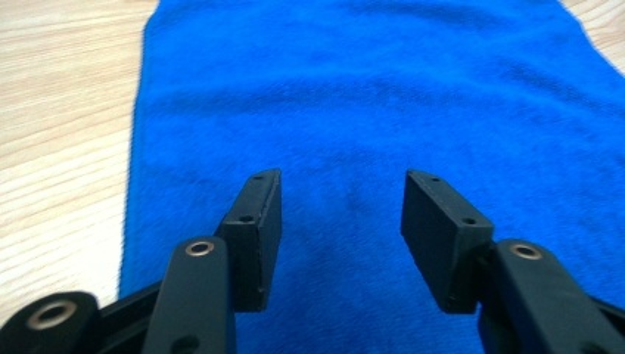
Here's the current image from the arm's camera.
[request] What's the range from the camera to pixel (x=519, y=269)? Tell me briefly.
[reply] Pixel (x=519, y=269) sits 61 millimeters from the camera.
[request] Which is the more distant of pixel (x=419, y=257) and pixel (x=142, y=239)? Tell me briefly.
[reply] Checking pixel (x=419, y=257) against pixel (x=142, y=239), the farther from the camera turns out to be pixel (x=142, y=239).
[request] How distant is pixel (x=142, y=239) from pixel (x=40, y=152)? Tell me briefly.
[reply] The Euclidean distance from pixel (x=40, y=152) to pixel (x=142, y=239) measures 75 millimeters.
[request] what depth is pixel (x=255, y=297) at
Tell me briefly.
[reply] The distance between the lens and pixel (x=255, y=297) is 75 millimeters.
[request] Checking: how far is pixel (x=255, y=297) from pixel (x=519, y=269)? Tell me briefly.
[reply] distance from pixel (x=255, y=297) to pixel (x=519, y=269) is roughly 56 millimeters
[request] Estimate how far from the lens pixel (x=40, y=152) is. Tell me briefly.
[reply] Pixel (x=40, y=152) has a depth from the camera of 151 millimeters.
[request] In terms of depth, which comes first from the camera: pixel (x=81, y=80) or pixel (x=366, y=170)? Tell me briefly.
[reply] Of pixel (x=366, y=170) and pixel (x=81, y=80), the one nearer the lens is pixel (x=366, y=170).
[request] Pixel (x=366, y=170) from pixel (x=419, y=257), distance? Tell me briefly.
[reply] In the real scene, pixel (x=366, y=170) and pixel (x=419, y=257) are separated by 65 millimeters, point to point.
